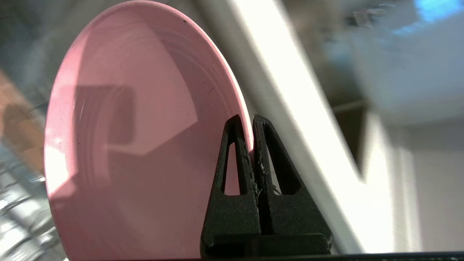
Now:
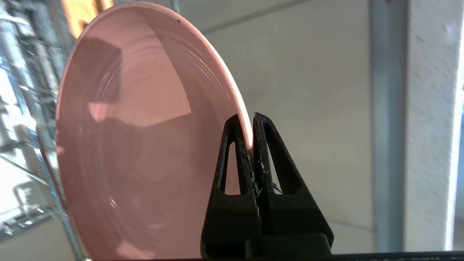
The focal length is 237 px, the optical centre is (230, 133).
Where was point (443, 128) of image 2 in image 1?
[263, 89]
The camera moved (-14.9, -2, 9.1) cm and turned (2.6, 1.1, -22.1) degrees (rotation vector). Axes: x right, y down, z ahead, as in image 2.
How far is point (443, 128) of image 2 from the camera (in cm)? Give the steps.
Same point in image 1: (263, 89)
Lens distortion: small
Corrected for the turn = (263, 89) rotated by (-2.6, -1.1, 22.1) degrees = (270, 114)
Parallax in x = 270 - 443 = -173 px
Pixels from centre = 270 - 230 = 40 px
Depth = (focal length * move right - pixels from centre * move ahead) / parallax = (237 * (-14.9) - 40 * 9.1) / (-173) = (-3531.3 - 364) / (-173) = -3895.3 / (-173) = 22.5 cm
